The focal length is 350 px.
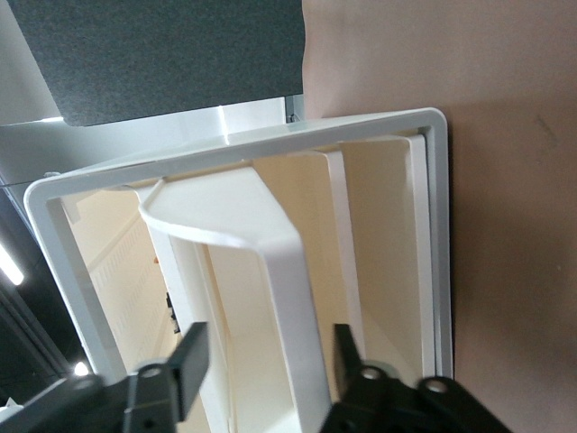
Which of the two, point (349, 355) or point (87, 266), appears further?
point (87, 266)

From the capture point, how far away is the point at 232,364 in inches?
16.78

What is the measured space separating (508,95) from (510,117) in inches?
0.52

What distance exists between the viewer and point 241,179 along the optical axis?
20.5 centimetres

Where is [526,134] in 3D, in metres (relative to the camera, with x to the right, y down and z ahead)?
(0.133, -0.049, 0.197)

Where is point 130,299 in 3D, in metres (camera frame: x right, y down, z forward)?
(-0.155, 0.076, 0.335)

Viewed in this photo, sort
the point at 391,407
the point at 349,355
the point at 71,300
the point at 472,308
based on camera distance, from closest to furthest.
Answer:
the point at 391,407
the point at 349,355
the point at 71,300
the point at 472,308

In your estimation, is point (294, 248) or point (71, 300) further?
point (71, 300)

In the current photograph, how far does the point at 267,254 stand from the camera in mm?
115

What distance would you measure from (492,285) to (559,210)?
0.08m

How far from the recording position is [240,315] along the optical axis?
0.48m

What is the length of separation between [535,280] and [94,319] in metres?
0.30

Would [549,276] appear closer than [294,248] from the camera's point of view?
No

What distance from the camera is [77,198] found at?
25.4 cm

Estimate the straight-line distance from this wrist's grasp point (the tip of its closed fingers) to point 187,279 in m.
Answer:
0.13

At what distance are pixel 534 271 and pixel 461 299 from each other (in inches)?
3.45

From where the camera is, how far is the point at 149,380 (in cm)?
11.0

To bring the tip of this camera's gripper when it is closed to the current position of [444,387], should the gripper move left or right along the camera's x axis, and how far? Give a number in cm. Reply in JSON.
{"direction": "right", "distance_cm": 5.7}

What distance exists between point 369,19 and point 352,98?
0.323 feet

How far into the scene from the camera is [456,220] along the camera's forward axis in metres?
0.28

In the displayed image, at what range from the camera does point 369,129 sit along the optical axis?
24.6cm

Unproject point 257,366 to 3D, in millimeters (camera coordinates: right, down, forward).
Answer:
(-40, 174, 415)

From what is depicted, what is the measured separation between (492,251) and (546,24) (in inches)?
5.43

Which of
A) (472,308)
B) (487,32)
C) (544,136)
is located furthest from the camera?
(472,308)

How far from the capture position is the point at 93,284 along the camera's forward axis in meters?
0.26

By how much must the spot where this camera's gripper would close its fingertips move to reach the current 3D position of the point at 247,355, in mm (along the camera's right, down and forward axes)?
(-45, 109, 275)

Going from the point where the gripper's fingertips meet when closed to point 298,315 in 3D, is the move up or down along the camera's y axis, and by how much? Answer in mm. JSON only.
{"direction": "up", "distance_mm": 28}
